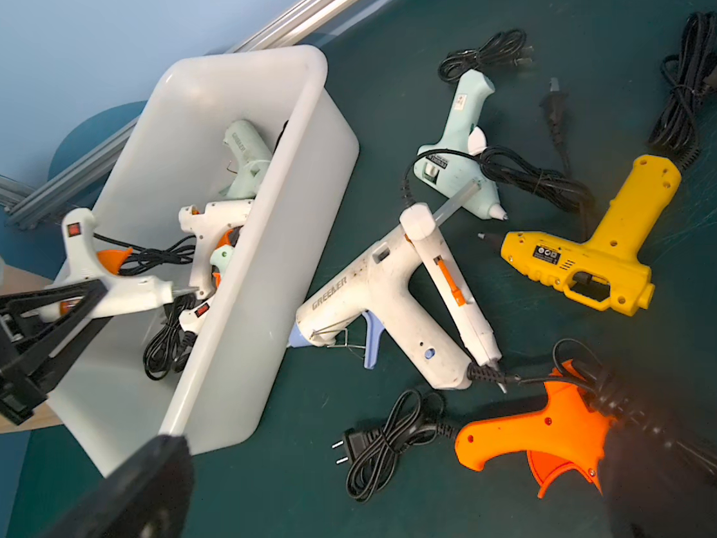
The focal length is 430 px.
**Cutting the print down the middle and keeping only the right piece, would you still have most of the white glue gun located at 133,290?
A: yes
B: no**
B

**If a spotlight crossed the photo starting at the left edge, would it light the white glue gun located at 133,290 after or before lighting the centre?
A: before
B: after**
A

